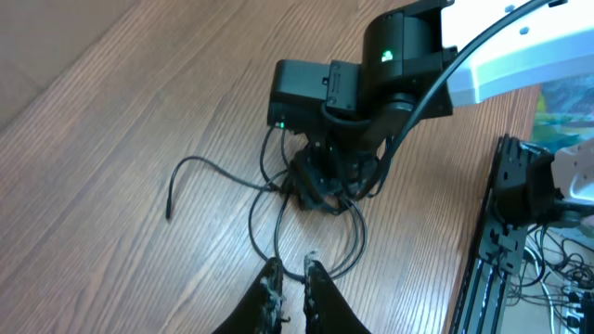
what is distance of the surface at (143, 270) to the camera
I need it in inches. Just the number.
16.6
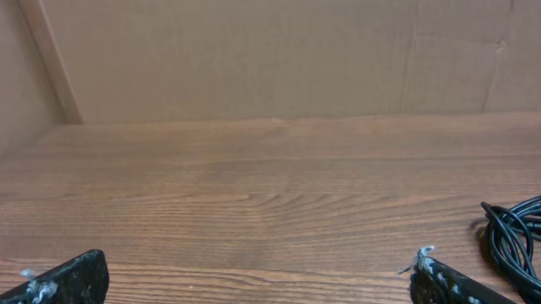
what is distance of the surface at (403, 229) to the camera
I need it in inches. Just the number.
13.2
